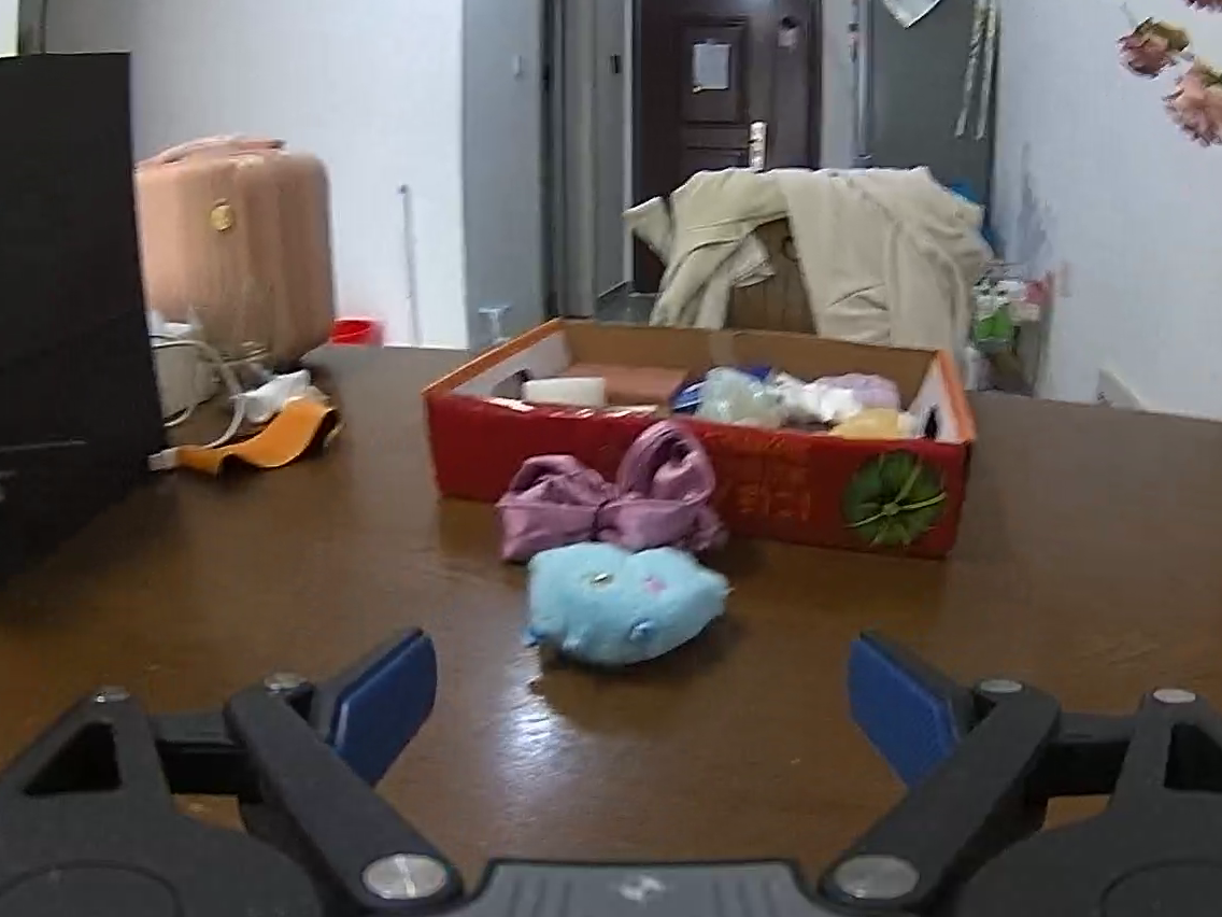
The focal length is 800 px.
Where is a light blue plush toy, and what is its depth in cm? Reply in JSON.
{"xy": [609, 607], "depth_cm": 32.7}
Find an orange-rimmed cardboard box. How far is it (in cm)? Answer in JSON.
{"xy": [789, 485], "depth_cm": 43.2}
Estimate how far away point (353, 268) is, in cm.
303.2
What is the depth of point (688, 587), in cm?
34.3
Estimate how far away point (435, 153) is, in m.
2.784
